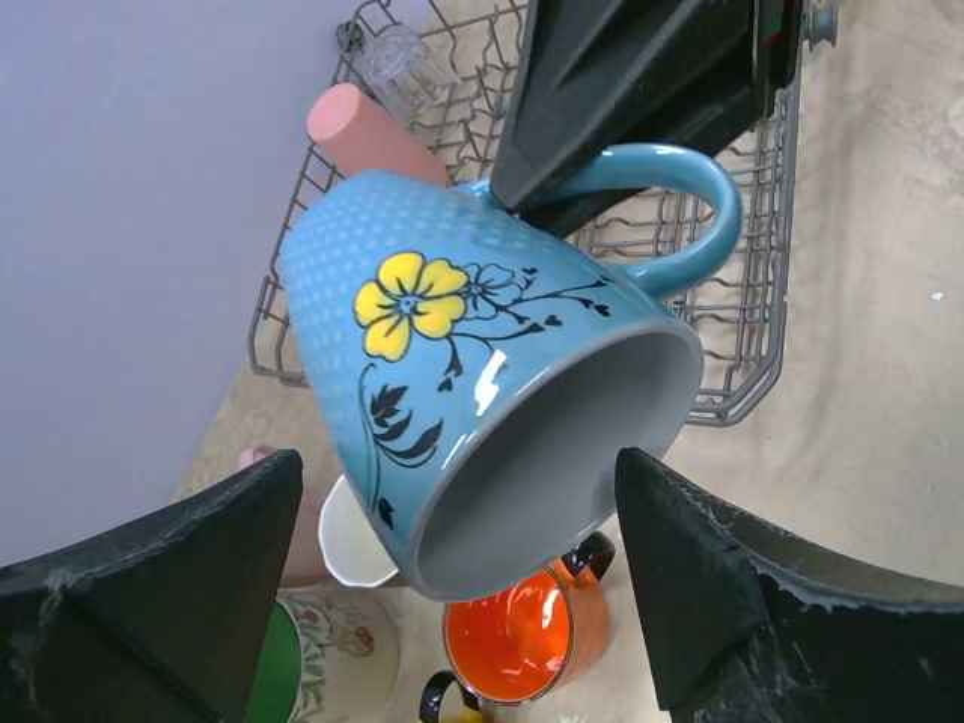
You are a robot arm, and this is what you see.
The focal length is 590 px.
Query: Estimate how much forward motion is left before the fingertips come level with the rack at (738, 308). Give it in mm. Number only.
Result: 237
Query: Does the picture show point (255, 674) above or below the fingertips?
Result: below
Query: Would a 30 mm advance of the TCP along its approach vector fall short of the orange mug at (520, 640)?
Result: yep
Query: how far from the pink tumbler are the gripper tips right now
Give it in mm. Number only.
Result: 443
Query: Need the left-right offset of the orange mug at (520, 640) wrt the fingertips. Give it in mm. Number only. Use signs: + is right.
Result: 31
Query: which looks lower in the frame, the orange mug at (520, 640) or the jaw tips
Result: the orange mug at (520, 640)
